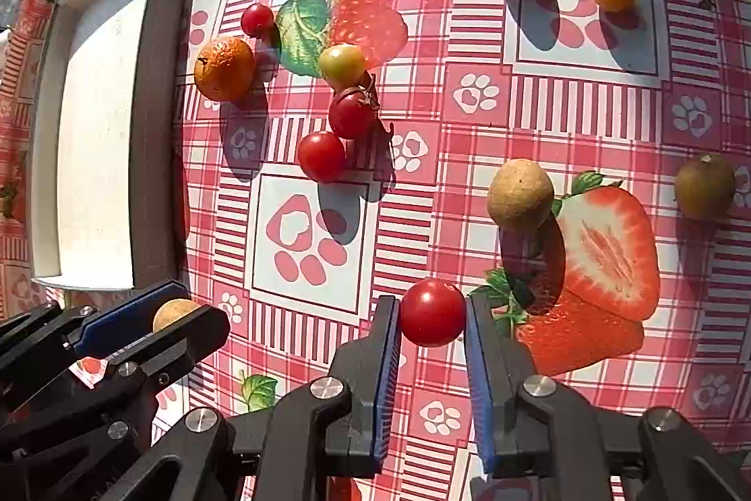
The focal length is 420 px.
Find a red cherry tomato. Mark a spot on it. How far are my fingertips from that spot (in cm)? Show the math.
Where the fingertips would meet: pixel (432, 318), depth ≈ 12.9 cm
Red cherry tomato: pixel (433, 308), depth ≈ 11.1 cm
Forward = object depth - fingertip depth = 11.1 - 12.9 = -1.8 cm
Right of the fingertips ≈ 0.0 cm
Down from the fingertips ≈ -0.8 cm
Total distance = √(forward² + right² + down²) = √((-1.8)² + 0.0² + (-0.8)²) = 2.0 cm
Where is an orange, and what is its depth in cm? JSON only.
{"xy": [224, 67], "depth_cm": 18.5}
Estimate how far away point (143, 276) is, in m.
0.195
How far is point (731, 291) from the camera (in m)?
0.143
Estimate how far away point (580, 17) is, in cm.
16.5
